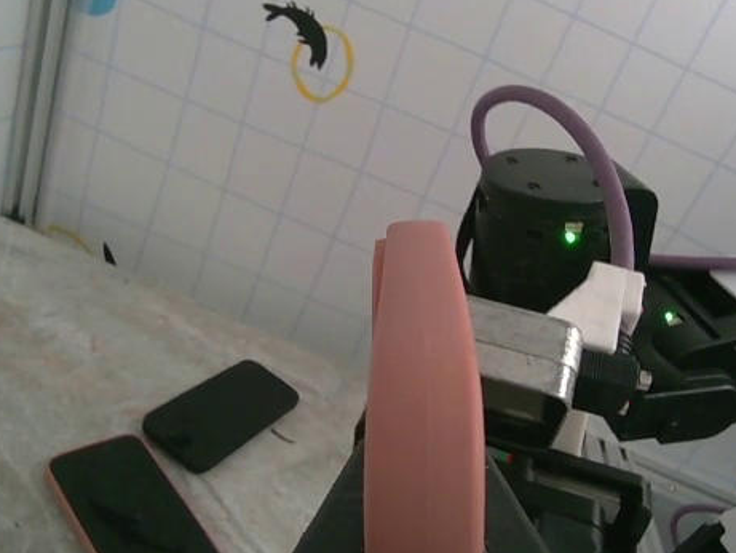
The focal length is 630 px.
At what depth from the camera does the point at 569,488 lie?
0.683 ft

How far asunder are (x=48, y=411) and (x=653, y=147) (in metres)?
0.625

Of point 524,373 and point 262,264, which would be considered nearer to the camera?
point 524,373

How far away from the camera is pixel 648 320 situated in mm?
289

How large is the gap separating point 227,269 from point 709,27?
59.9 cm

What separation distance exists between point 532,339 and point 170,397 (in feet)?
1.606

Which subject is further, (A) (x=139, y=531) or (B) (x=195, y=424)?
(B) (x=195, y=424)

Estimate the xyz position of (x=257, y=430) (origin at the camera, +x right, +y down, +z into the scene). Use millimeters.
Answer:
(-99, 139, 581)

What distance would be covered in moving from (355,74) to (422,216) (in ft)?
0.569

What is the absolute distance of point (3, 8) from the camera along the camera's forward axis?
2.088 ft

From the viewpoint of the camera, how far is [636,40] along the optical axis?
1.981 ft

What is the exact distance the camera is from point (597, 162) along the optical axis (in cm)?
23.7

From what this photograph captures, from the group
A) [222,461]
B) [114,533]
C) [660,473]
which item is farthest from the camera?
[660,473]

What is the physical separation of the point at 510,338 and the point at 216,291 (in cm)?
67.8

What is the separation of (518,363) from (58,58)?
71.3 centimetres

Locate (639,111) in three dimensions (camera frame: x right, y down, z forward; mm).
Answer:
(284, -173, 630)

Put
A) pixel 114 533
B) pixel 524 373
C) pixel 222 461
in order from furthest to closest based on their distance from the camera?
pixel 222 461
pixel 114 533
pixel 524 373

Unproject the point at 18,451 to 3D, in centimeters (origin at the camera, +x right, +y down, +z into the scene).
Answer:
(-26.1, 13.0, 48.8)

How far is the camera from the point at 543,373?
0.523 ft

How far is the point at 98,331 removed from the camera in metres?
0.629

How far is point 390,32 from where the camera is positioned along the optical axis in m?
0.643

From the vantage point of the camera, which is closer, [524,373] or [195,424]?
[524,373]

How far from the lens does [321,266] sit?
764 millimetres
